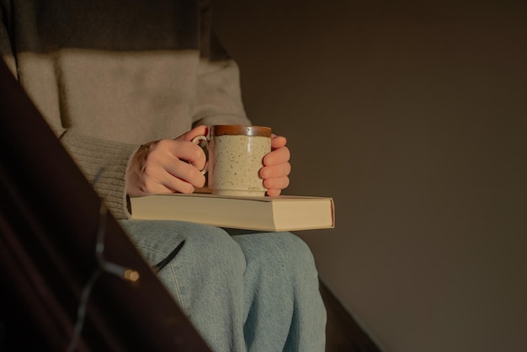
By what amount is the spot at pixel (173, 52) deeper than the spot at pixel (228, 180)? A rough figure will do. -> roughly 0.4 meters
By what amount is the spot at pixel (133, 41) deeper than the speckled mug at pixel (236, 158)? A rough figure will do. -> roughly 0.4 meters
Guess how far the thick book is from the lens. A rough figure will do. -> roughly 1.2 meters
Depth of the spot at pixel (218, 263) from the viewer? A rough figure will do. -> roughly 1.2 meters
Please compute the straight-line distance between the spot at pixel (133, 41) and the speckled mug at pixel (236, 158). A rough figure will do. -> roughly 0.5 meters
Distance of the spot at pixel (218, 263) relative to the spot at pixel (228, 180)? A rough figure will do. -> roughly 0.2 meters
